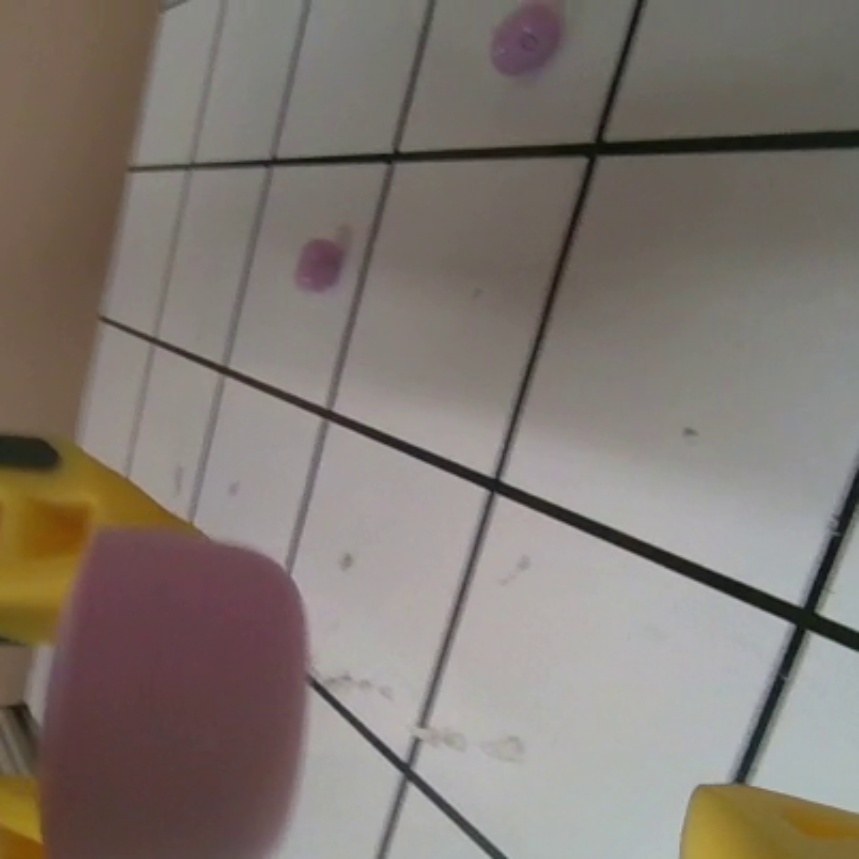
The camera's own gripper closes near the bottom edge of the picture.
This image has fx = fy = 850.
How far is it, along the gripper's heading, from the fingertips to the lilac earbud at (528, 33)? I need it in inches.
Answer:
8.7 in
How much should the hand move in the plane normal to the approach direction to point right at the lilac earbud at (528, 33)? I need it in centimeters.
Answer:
right by 5.9 cm; up by 9.1 cm
